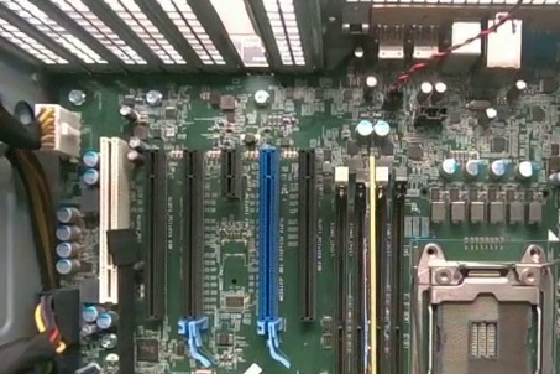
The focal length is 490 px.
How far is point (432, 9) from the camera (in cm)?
22.9
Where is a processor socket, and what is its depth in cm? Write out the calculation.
Location: (485, 315)
Endpoints: (413, 338), (551, 338)
Apparent size = 551 − 413 = 138 px
True size ≈ 7.7 cm
Distance = focal length × true size / apparent size = 490 × 7.7 / 138 = 27.3 cm
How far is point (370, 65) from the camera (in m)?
0.26
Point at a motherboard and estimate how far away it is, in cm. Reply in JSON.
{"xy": [350, 237], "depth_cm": 26.2}
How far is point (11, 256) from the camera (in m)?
0.24
